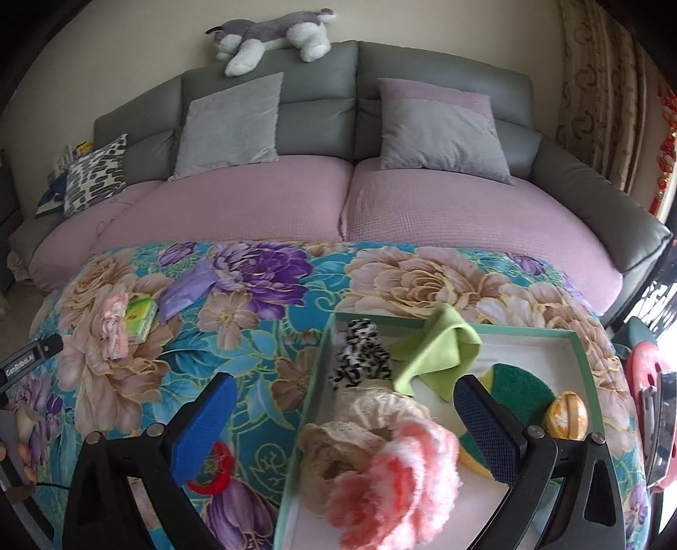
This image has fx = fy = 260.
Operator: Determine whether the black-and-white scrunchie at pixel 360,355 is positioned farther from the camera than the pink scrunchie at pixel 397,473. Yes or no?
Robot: yes
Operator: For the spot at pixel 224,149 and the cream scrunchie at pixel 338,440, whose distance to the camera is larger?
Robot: the spot at pixel 224,149
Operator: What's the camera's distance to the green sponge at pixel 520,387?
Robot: approx. 0.179 m
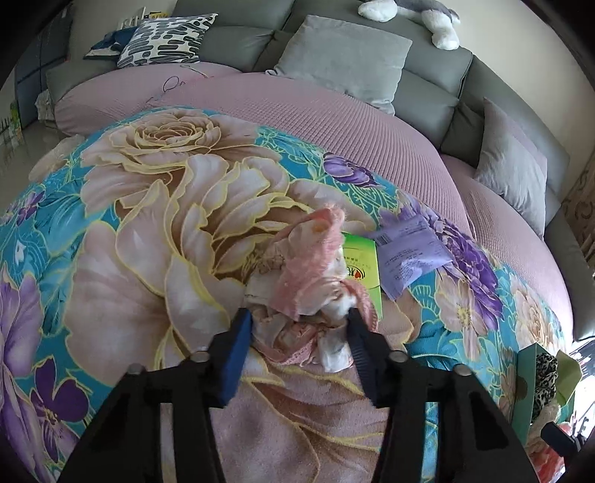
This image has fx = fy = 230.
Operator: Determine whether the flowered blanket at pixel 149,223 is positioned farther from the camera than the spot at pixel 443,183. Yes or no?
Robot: no
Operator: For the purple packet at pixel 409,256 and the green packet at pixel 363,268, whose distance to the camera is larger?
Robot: the purple packet
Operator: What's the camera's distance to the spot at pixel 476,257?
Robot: approx. 0.235 m
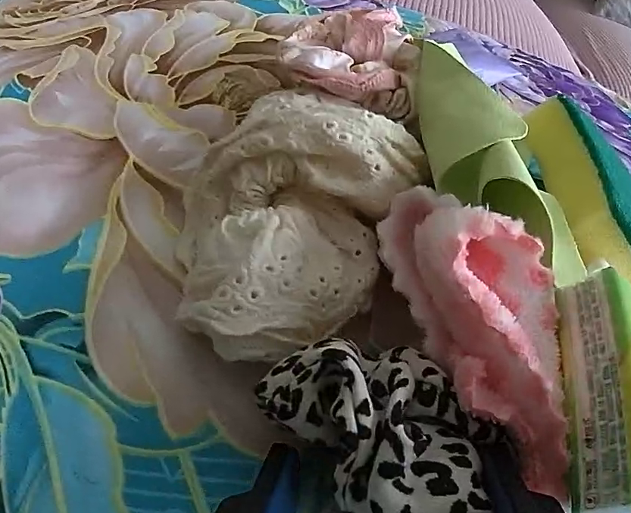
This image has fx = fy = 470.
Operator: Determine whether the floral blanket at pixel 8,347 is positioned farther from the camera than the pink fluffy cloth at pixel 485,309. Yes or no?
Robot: yes
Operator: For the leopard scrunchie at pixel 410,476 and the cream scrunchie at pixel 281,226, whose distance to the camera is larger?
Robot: the cream scrunchie
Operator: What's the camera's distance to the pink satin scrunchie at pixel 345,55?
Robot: approx. 0.183 m
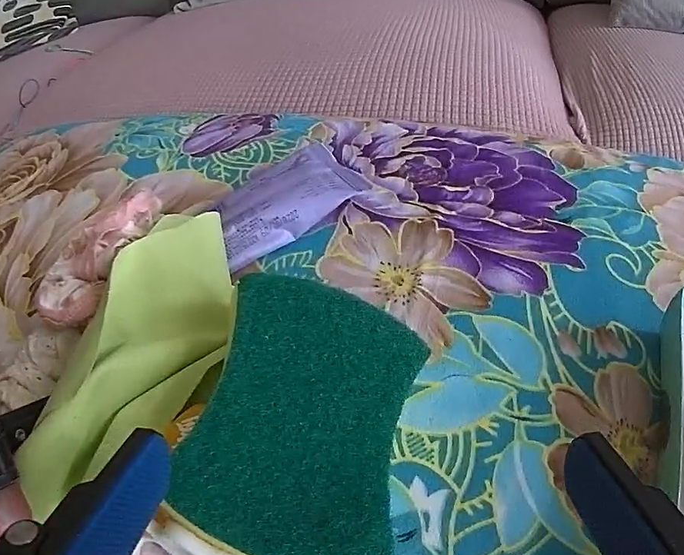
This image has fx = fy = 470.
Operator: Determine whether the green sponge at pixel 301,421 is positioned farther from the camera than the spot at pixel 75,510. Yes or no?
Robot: yes
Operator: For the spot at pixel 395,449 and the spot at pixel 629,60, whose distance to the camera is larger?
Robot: the spot at pixel 629,60
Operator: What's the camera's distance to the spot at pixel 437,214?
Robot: approx. 0.256 m
